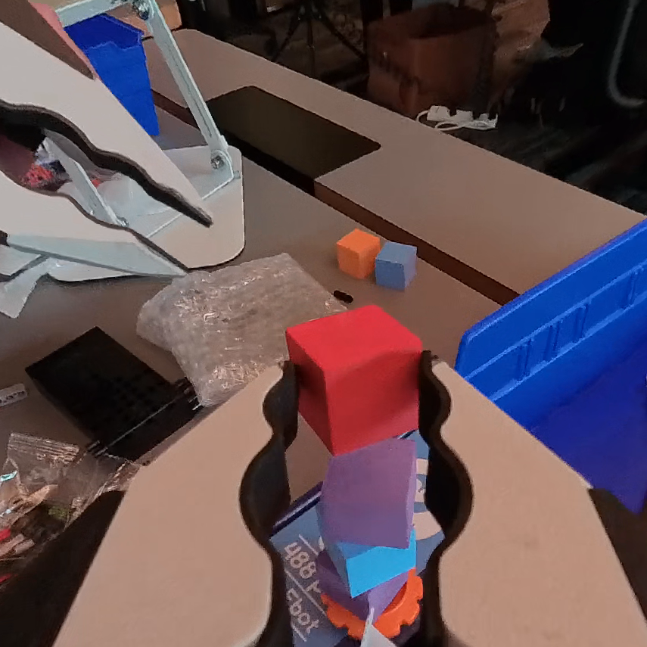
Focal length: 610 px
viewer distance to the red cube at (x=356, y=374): 136mm
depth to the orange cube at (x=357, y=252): 490mm
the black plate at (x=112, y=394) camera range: 396mm
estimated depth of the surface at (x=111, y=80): 691mm
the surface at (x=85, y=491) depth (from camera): 353mm
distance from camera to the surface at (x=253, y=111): 782mm
